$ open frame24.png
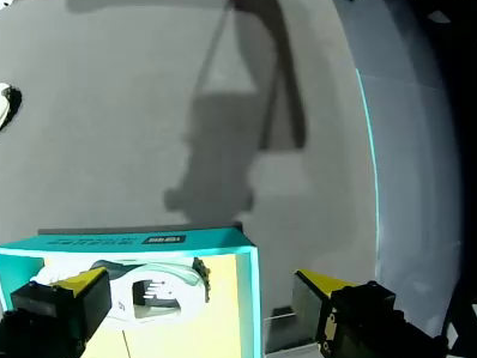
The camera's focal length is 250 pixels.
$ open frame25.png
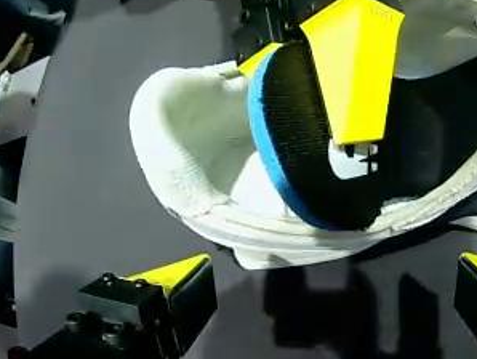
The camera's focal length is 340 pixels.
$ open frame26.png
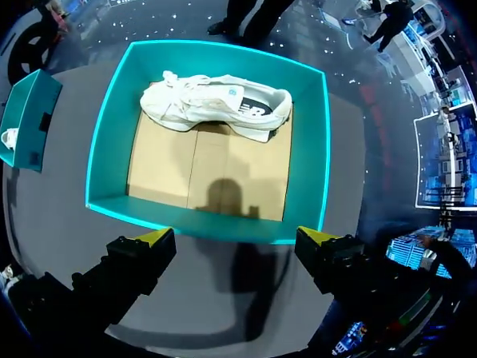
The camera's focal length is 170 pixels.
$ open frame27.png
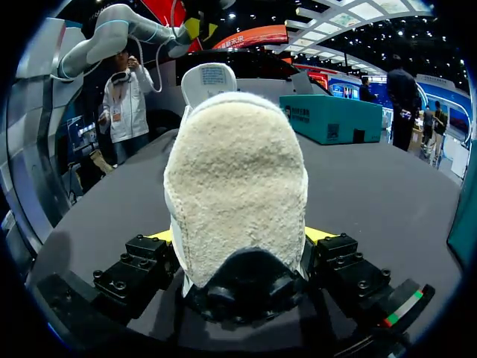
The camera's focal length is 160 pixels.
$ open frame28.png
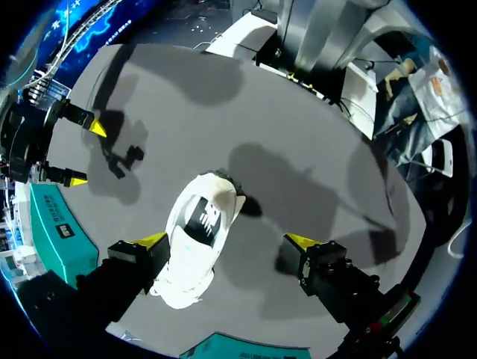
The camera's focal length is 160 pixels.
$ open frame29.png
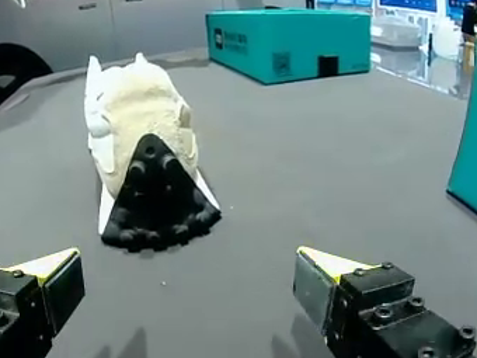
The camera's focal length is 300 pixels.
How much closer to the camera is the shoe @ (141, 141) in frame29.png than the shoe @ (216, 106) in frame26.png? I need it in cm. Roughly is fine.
7 centimeters.

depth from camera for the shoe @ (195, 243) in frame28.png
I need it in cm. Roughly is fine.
19 centimeters.

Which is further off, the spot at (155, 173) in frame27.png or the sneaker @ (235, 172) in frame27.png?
The spot at (155, 173) in frame27.png.

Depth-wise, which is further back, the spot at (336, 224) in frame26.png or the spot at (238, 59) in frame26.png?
The spot at (336, 224) in frame26.png.

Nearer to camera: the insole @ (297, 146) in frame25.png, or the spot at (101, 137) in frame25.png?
The insole @ (297, 146) in frame25.png.

